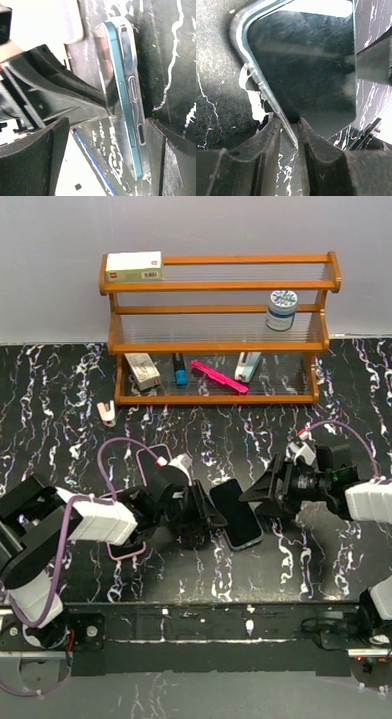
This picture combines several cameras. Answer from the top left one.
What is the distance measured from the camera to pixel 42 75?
8.77 inches

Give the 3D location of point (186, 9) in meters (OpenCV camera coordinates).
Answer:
(0.051, -0.051, 0.098)

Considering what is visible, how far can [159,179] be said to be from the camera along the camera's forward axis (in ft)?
0.320

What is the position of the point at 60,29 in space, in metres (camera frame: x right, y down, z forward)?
(-0.059, -0.111, 0.294)

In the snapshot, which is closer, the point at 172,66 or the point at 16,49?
the point at 172,66

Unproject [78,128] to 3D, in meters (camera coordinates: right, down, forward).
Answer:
(-0.050, 0.080, 0.470)

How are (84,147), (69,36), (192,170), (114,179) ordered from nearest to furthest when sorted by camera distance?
1. (192,170)
2. (69,36)
3. (114,179)
4. (84,147)

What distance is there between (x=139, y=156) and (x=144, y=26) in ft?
0.368

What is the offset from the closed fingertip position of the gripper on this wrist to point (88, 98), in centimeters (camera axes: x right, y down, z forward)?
(-1.8, -1.9, 7.1)

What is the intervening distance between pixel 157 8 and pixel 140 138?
10.5 cm

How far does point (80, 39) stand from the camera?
250 millimetres

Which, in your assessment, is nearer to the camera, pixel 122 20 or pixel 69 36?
pixel 122 20

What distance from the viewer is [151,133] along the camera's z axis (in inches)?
4.66

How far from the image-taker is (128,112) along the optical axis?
150 mm

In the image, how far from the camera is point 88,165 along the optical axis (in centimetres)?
49.8

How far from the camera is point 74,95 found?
0.199m

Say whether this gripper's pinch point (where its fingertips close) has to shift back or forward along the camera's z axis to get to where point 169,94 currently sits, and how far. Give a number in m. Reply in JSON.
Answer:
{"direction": "back", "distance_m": 0.018}

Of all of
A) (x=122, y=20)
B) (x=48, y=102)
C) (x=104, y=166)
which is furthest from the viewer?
(x=104, y=166)

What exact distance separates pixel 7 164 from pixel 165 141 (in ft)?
0.233

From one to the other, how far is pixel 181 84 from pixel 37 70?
169 mm

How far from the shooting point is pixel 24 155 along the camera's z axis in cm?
7.9

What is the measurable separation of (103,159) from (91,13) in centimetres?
25.7

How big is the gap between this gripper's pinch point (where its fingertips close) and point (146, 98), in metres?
0.043

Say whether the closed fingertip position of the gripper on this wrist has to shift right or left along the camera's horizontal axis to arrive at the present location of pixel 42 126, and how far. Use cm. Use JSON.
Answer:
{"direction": "left", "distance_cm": 6.8}

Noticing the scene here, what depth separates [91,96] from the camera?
0.725 feet

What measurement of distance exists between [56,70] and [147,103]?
123 millimetres
